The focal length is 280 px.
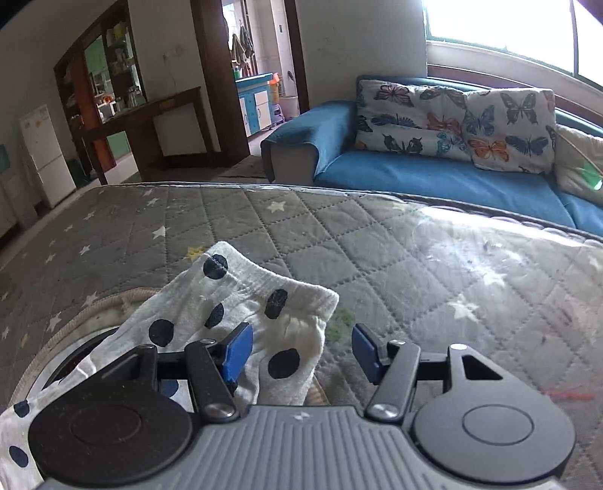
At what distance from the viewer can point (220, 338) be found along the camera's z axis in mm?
169

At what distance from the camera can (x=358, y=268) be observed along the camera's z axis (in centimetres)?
22.7

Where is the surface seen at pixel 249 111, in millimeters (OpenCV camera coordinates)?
(-544, -1566, 2578)

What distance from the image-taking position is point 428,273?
212 mm

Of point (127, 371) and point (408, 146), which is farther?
point (408, 146)

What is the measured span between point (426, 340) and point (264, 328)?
0.350 feet

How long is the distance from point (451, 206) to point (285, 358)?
0.822 feet

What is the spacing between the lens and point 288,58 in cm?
325.1

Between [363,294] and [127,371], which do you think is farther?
[363,294]

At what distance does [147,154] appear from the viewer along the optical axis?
2343mm

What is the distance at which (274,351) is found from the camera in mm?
158

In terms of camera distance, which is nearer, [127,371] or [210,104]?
[127,371]

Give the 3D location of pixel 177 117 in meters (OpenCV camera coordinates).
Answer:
(-1.087, -1.272, 2.038)

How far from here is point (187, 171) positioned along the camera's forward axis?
2.325 metres

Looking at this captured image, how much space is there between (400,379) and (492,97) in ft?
5.108

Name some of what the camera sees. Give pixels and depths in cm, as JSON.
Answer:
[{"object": "blue sofa", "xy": [434, 176], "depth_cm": 98.8}]

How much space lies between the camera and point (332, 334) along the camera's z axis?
0.599ft

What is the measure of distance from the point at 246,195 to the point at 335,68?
5.128ft
